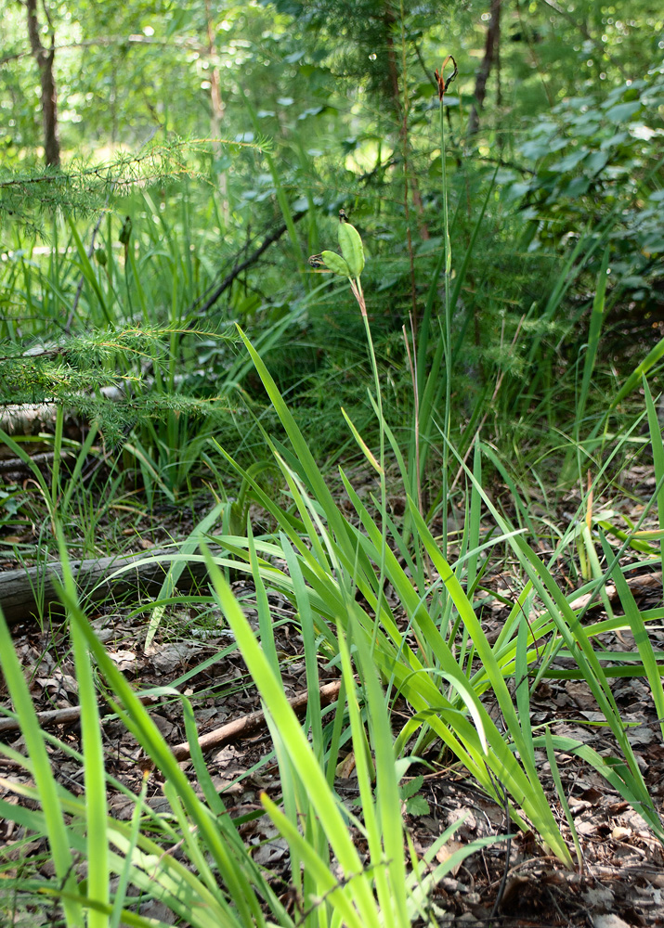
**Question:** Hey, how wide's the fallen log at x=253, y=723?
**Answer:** 19 millimetres

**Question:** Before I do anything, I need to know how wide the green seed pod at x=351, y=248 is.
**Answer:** 17 millimetres

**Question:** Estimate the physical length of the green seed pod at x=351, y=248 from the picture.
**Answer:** 45 millimetres

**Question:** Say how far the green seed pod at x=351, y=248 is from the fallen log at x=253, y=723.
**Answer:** 462 millimetres

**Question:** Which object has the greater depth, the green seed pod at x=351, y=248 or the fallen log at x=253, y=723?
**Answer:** the fallen log

